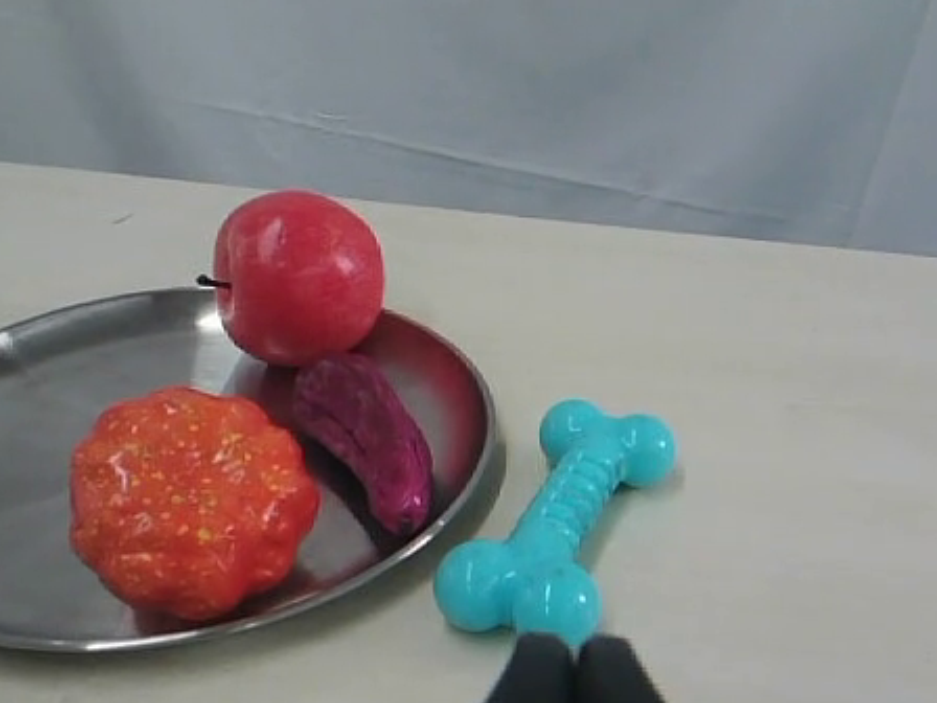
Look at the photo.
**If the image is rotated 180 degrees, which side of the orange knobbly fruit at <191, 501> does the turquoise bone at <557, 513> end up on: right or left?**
Left.

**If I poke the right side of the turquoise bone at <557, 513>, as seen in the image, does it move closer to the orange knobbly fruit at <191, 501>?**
Yes.

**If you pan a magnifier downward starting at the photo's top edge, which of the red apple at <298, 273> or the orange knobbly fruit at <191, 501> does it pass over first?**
The red apple.

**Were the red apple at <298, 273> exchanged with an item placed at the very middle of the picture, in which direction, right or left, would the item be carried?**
Left.

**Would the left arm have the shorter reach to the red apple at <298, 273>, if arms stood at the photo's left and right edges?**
Yes.

